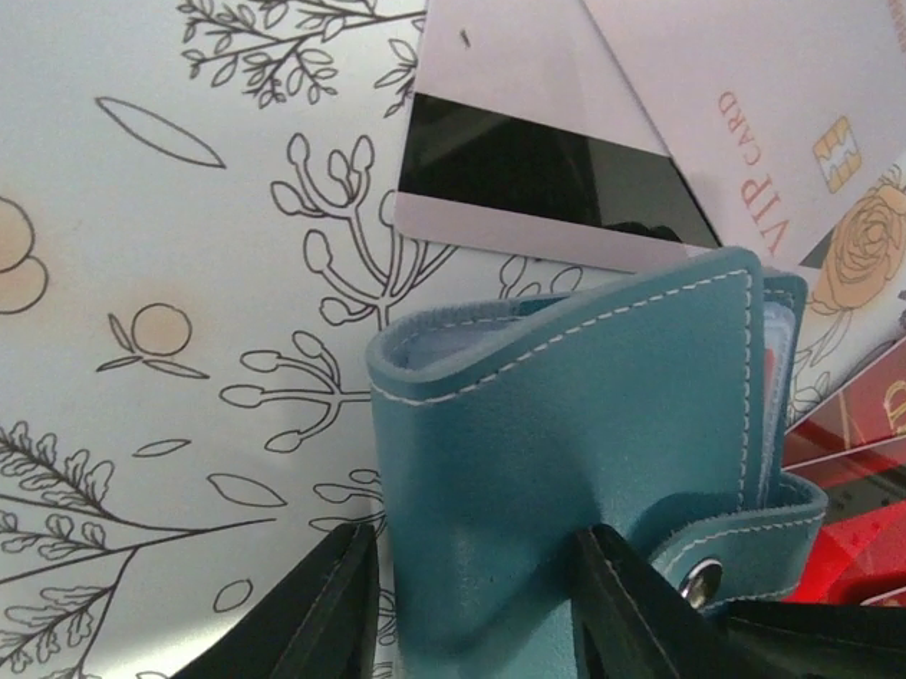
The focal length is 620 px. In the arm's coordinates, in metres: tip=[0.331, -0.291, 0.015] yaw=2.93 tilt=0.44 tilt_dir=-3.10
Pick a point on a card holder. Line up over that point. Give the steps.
Card holder: pixel (570, 406)
Going straight down, the gripper lands at: (477, 557)
Error right in the picture ≈ 0.009 m
Error up in the picture ≈ 0.028 m
Picture right, in the arm's axes = (cos(yaw), sin(yaw)) = (cos(2.93), sin(2.93)) = (-0.978, 0.210)
Picture up, in the arm's axes = (-sin(yaw), cos(yaw)) = (-0.210, -0.978)
Move = error right * picture right + error up * picture up = 0.009 * (-0.978, 0.210) + 0.028 * (-0.210, -0.978) = (-0.015, -0.025) m
Target = tip + move = (0.331, -0.291) + (-0.015, -0.025) = (0.316, -0.316) m
Length of the move = sqrt((-0.015)^2 + (-0.025)^2) = 0.029 m
Lined up to begin with (within 0.02 m)? 0.029 >= 0.02, so no
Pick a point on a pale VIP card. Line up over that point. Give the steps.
Pale VIP card: pixel (786, 82)
Going straight down, the gripper lands at: (477, 557)
Error right in the picture ≈ 0.060 m
Error up in the picture ≈ 0.068 m
Picture right, in the arm's axes = (cos(yaw), sin(yaw)) = (cos(2.93), sin(2.93)) = (-0.978, 0.210)
Picture up, in the arm's axes = (-sin(yaw), cos(yaw)) = (-0.210, -0.978)
Move = error right * picture right + error up * picture up = 0.060 * (-0.978, 0.210) + 0.068 * (-0.210, -0.978) = (-0.073, -0.054) m
Target = tip + move = (0.331, -0.291) + (-0.073, -0.054) = (0.258, -0.345) m
Length of the move = sqrt((-0.073)^2 + (-0.054)^2) = 0.091 m
Lined up to begin with (within 0.02 m)? 0.091 >= 0.02, so no
